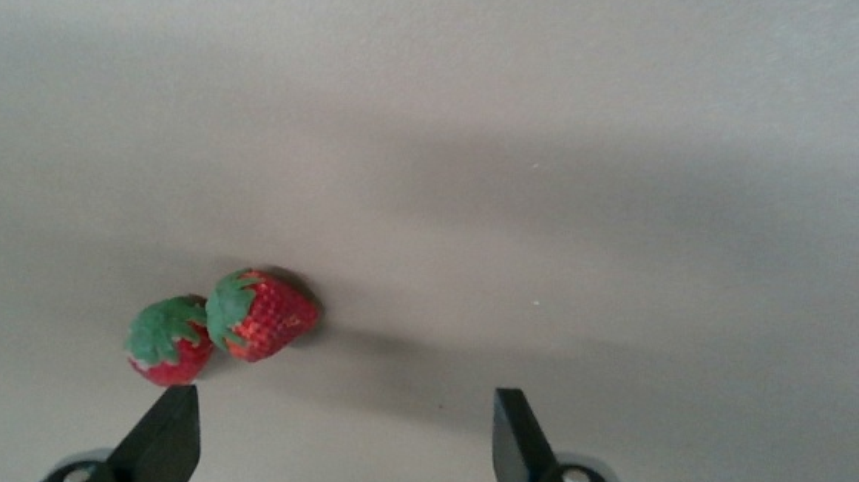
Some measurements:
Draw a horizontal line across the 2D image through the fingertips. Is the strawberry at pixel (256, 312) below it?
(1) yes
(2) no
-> (2) no
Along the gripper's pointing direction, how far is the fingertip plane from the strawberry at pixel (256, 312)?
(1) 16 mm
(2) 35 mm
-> (2) 35 mm
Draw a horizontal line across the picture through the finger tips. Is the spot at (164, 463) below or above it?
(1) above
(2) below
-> (2) below
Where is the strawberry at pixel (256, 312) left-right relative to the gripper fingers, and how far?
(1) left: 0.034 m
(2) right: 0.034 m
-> (1) left: 0.034 m
